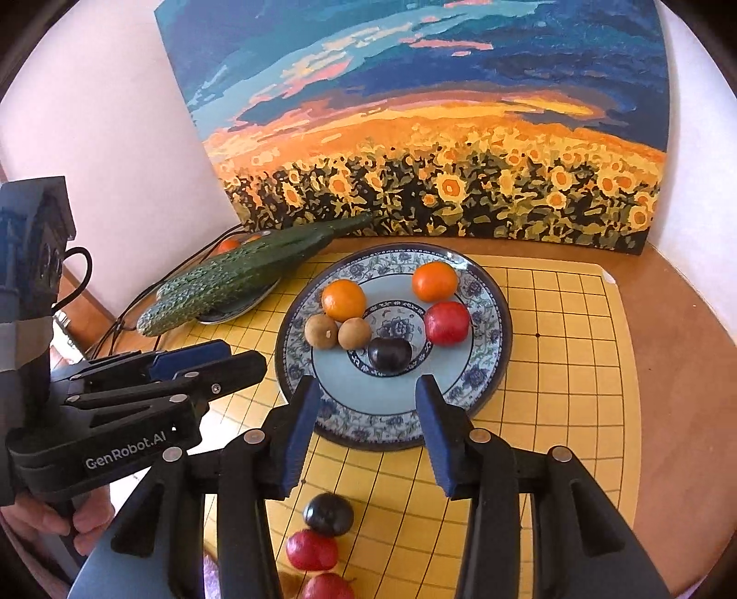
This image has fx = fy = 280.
- Camera-to-dark plum @ (x=389, y=354) range?
- 181 mm
- Are the camera and the yellow grid mat @ (x=567, y=369) less than 70 mm apart? True or false?
- false
- Estimate the camera's range to the red fruit @ (x=447, y=323).
- 176 mm
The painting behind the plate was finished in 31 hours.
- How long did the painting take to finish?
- 31 hours
- How far off is the blue-patterned plate @ (x=488, y=369) from whoever took this picture?
- 168 mm
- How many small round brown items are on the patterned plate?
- Two brown items
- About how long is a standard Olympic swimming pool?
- 50 metres
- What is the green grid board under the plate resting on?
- The grid board is yellow, not green, and it rests on a brown wooden surface.
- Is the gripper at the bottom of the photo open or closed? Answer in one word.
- Open
